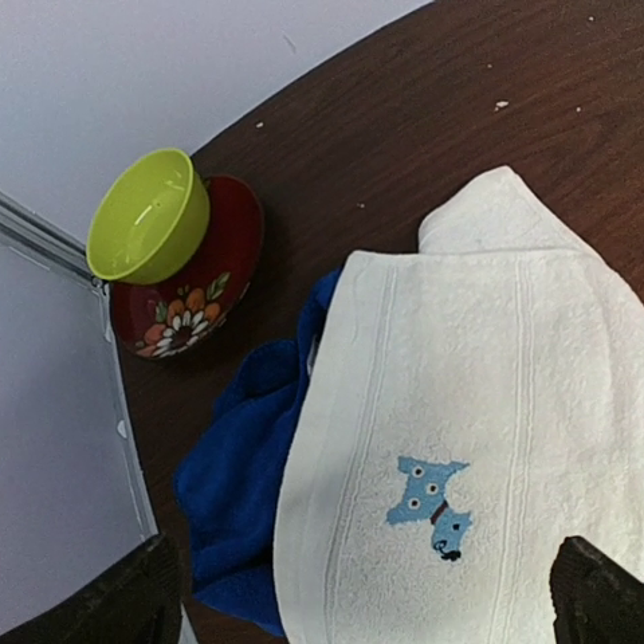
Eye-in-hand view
Operator: how much do we translate the arm in the plane normal to the approach direction to target the lime bowl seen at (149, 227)
No need to be exact. Don't use digits.
Robot: Left by eighteen centimetres, then up by three centimetres
Operator: Is the royal-blue cloth towel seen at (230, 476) to the gripper's left or to its right?
Robot: Left
